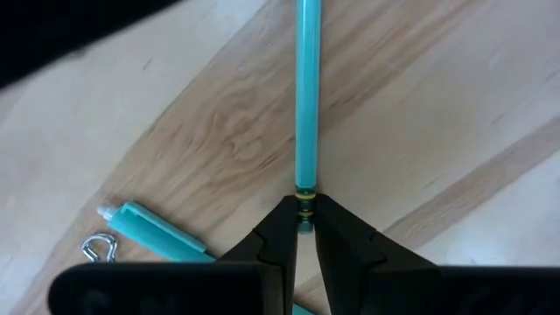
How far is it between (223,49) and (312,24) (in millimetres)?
32

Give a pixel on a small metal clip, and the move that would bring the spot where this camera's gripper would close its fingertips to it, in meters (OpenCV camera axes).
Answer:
[99, 249], offset (-0.094, 0.022, 0.019)

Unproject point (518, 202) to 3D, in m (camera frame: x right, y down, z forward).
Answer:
(0.090, 0.016, 0.107)

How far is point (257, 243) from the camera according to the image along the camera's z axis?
68mm

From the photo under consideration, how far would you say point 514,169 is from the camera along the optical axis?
0.103 meters

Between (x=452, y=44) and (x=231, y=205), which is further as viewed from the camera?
(x=231, y=205)

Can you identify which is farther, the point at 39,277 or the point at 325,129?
the point at 39,277

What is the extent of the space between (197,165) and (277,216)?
4.5cm

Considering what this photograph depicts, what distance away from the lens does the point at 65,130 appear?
0.370 feet

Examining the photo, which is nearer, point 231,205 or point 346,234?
point 346,234

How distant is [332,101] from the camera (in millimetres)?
102

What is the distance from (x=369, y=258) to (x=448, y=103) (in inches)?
2.70

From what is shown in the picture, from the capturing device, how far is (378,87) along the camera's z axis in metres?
0.099

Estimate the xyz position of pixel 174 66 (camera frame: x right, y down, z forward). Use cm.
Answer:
(-3.9, -3.4, 10.2)

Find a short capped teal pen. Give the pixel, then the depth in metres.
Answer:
(159,234), 0.117 metres

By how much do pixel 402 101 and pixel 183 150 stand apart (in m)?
0.084

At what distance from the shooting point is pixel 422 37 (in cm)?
9.3

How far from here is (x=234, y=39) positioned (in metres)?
0.098

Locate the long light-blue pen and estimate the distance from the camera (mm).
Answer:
[306,97], 97 mm

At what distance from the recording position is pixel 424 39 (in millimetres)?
93
